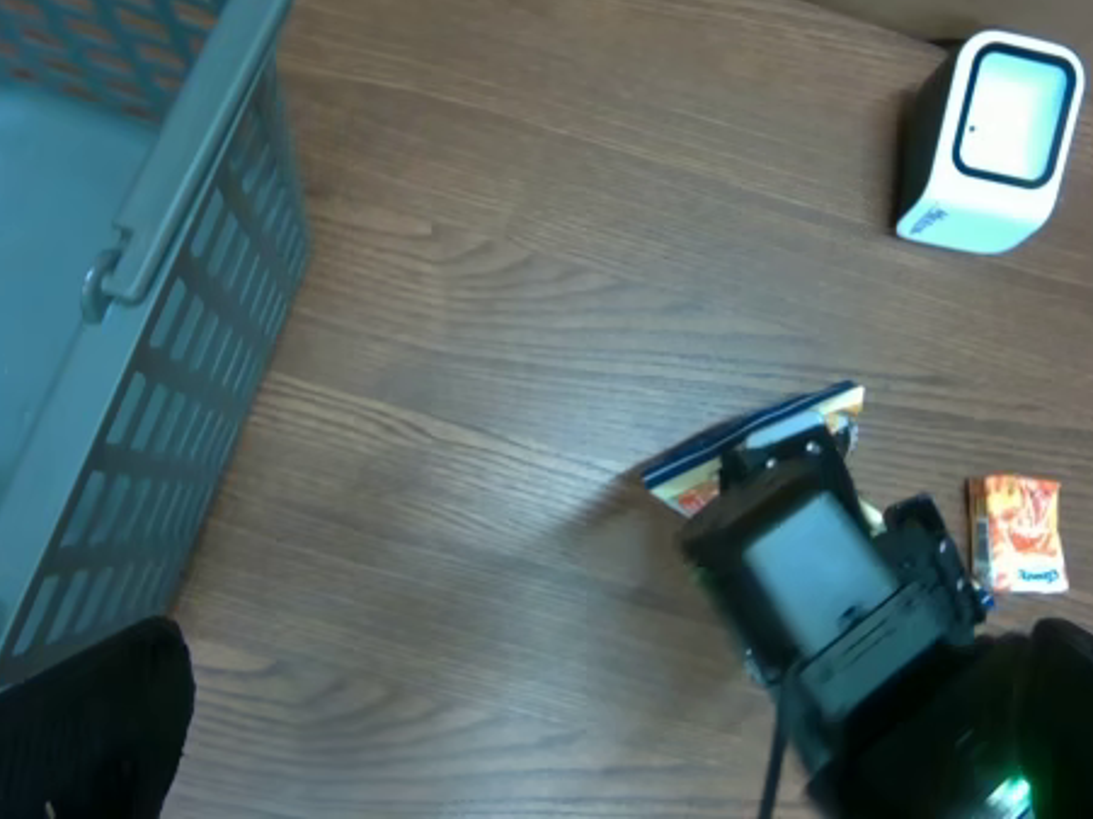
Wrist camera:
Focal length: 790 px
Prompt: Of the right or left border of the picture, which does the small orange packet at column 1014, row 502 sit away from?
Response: left

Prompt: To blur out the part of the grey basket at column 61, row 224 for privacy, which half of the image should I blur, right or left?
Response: left

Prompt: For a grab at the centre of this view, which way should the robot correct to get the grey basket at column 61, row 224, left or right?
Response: left

